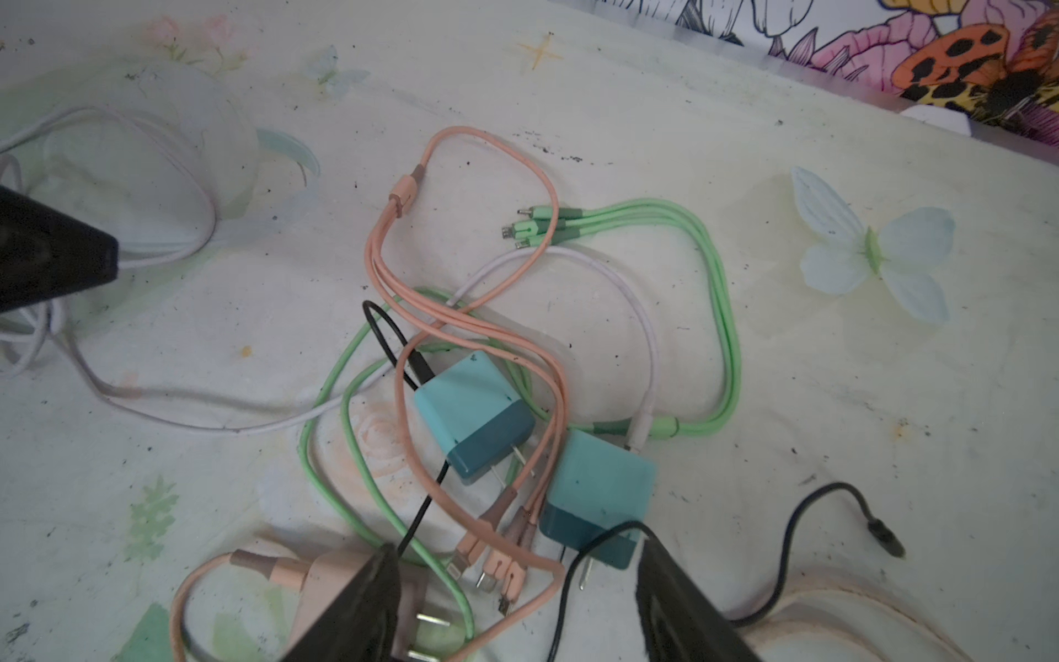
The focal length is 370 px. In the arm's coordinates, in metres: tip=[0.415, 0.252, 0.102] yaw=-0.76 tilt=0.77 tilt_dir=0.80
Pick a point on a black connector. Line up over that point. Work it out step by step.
Black connector: at (877, 527)
Where the gripper would land: (513, 520)
Error right in the picture ≈ 0.172 m
Error up in the picture ≈ -0.004 m
Picture right, in the arm's axes = (cos(yaw), sin(yaw)) = (cos(-0.76), sin(-0.76)) = (0.725, -0.689)
Picture up, in the arm's axes = (-sin(yaw), cos(yaw)) = (0.689, 0.725)
Move = error right * picture right + error up * picture up = 0.172 * (0.725, -0.689) + (-0.004) * (0.689, 0.725) = (0.122, -0.121) m
Target = tip + move = (0.415, 0.252) + (0.122, -0.121) = (0.537, 0.131) m
Length of the move = sqrt(0.122^2 + (-0.121)^2) = 0.172 m
Lined up before the move (within 0.02 m)? 0.172 >= 0.02, so no
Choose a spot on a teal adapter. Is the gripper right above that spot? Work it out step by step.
Teal adapter: at (480, 419)
Where the gripper would land: (513, 520)
Error right in the picture ≈ -0.015 m
Error up in the picture ≈ 0.041 m
Picture right, in the arm's axes = (cos(yaw), sin(yaw)) = (cos(-0.76), sin(-0.76)) = (0.725, -0.689)
Picture up, in the arm's axes = (-sin(yaw), cos(yaw)) = (0.689, 0.725)
Move = error right * picture right + error up * picture up = -0.015 * (0.725, -0.689) + 0.041 * (0.689, 0.725) = (0.017, 0.040) m
Target = tip + move = (0.415, 0.252) + (0.017, 0.040) = (0.432, 0.292) m
Length of the move = sqrt(0.017^2 + 0.040^2) = 0.043 m
Lined up (within 0.02 m)? 0.043 >= 0.02, so no
